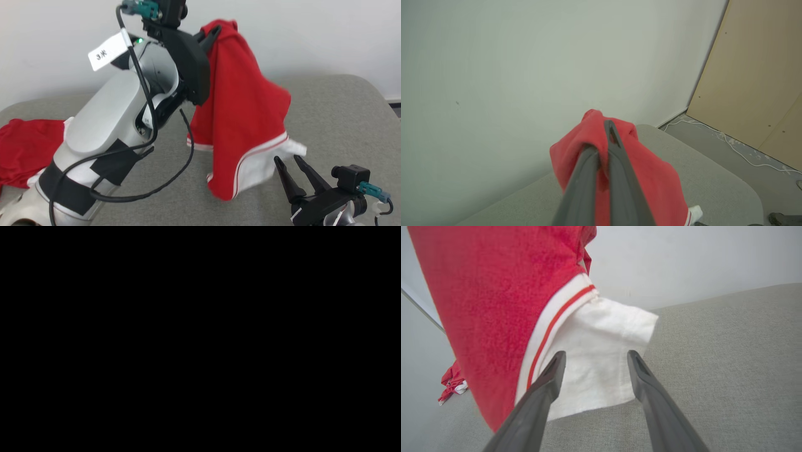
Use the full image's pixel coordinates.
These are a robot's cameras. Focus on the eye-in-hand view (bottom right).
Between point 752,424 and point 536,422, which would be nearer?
point 536,422

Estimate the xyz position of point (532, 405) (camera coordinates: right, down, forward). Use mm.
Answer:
(-29, 29, 66)

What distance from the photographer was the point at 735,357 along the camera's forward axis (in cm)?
21.4

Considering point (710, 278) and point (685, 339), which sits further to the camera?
point (710, 278)

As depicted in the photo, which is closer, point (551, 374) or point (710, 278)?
point (551, 374)

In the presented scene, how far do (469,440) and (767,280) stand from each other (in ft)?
2.739

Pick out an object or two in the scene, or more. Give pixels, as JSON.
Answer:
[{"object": "white panel", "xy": [595, 351]}]

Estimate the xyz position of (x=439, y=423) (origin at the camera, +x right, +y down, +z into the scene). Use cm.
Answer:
(-40.4, 21.4, 35.9)

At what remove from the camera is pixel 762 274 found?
16.24 inches

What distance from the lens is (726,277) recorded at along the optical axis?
440 millimetres

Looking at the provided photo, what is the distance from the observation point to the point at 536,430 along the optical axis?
0.206 feet

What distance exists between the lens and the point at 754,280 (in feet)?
1.397

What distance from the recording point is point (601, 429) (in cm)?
20.6

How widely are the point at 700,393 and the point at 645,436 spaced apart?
0.291 ft

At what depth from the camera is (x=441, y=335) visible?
83.9 centimetres

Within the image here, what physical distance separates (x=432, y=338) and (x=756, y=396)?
4.202 feet

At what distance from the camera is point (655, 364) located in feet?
0.821

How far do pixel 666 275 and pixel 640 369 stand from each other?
0.477 m
